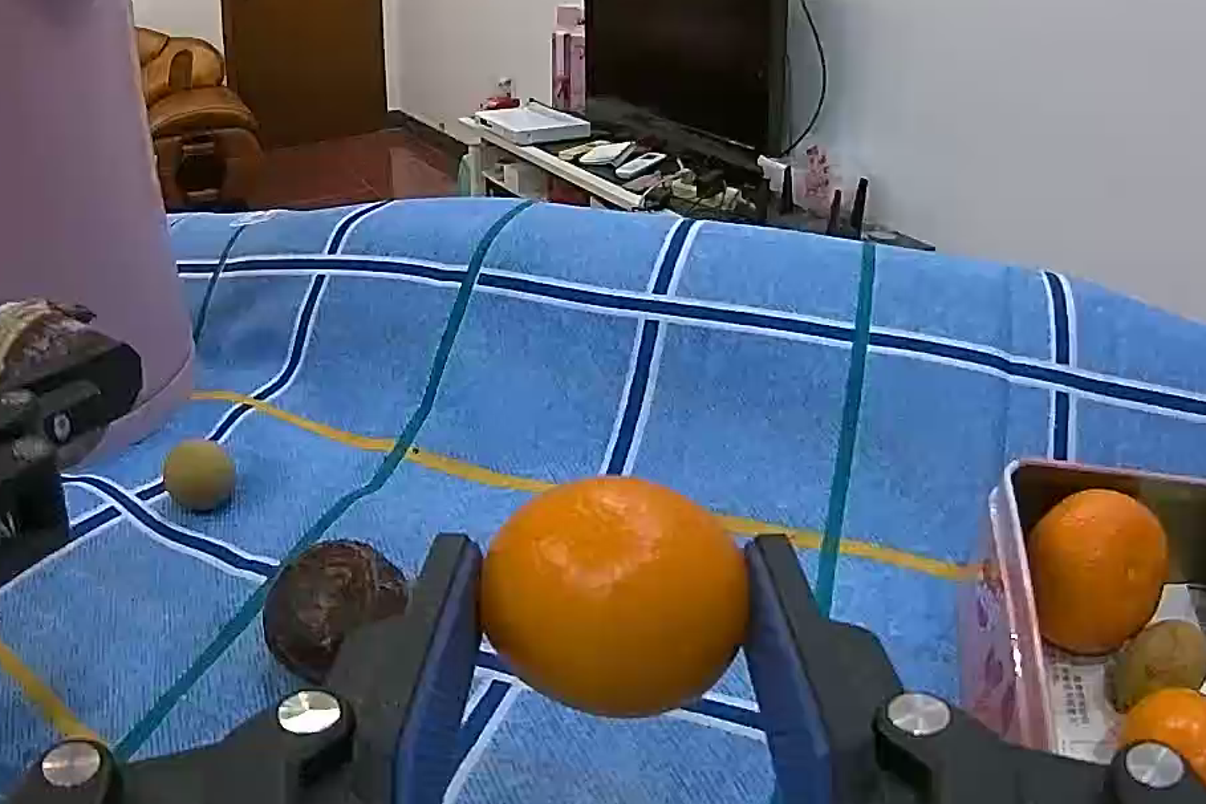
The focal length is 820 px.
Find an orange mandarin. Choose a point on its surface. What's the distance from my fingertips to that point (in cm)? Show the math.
Where the fingertips would meet: pixel (611, 572), depth: about 12.9 cm
Orange mandarin: pixel (617, 596), depth: about 9.9 cm
Forward = object depth - fingertip depth = 9.9 - 12.9 = -3.0 cm
Right of the fingertips: about 0.0 cm
Down from the fingertips: about -0.5 cm
Distance = sqrt(forward^2 + right^2 + down^2) = sqrt((-3.0)^2 + 0.0^2 + (-0.5)^2) = 3.0 cm
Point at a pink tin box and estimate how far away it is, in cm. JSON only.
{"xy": [1008, 629], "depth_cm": 16.8}
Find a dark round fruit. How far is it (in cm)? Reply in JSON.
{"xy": [332, 603], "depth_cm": 19.3}
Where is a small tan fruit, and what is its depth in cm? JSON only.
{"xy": [199, 472], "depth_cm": 25.4}
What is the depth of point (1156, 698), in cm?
15.1
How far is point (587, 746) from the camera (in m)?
0.18
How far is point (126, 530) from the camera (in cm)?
23.9
